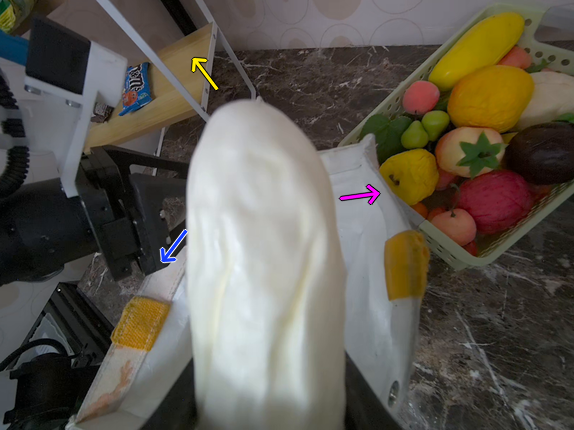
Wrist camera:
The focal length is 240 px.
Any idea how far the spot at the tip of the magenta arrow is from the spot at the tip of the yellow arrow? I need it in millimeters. around 412 mm
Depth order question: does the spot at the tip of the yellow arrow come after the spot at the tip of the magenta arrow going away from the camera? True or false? true
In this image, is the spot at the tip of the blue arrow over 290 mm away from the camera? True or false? false
